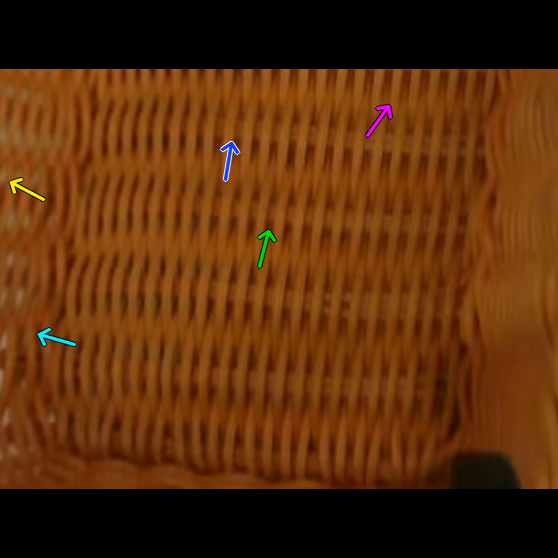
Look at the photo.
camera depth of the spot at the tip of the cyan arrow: 0.293 m
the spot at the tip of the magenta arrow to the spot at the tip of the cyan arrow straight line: 0.119 m
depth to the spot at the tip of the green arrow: 0.282 m
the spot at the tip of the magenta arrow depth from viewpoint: 0.275 m
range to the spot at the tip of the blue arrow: 0.285 m
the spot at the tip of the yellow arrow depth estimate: 0.284 m
